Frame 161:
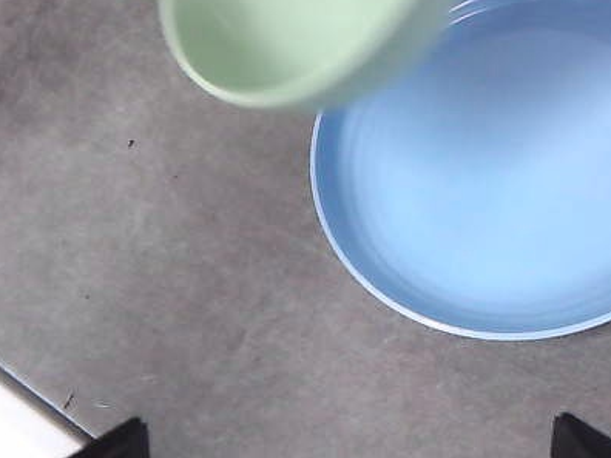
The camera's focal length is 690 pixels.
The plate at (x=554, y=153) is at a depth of 33.1 centimetres.
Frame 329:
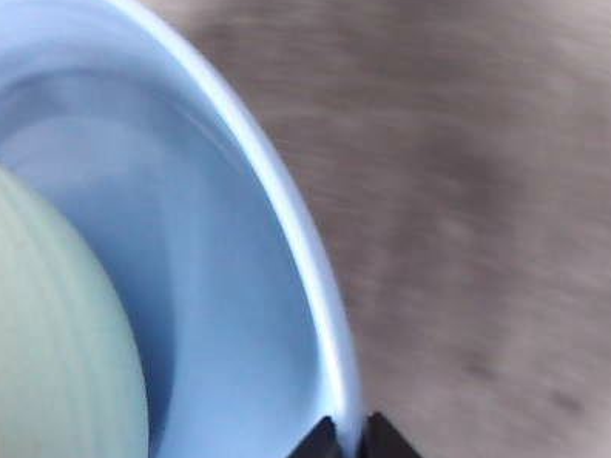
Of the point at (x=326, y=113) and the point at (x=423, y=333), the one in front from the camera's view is the point at (x=423, y=333).
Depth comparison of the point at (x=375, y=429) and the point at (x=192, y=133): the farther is the point at (x=192, y=133).
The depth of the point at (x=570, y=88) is 18.0 centimetres.
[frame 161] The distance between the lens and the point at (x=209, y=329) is 37.4 centimetres.
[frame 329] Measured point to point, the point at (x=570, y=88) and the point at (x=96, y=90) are 11.9 centimetres apart.
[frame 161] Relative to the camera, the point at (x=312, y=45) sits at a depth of 34.3 centimetres.
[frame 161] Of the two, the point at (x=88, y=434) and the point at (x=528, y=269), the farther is the point at (x=88, y=434).
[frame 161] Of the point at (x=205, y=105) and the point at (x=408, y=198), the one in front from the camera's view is the point at (x=408, y=198).
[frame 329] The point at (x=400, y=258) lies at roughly 20.0 centimetres from the camera.
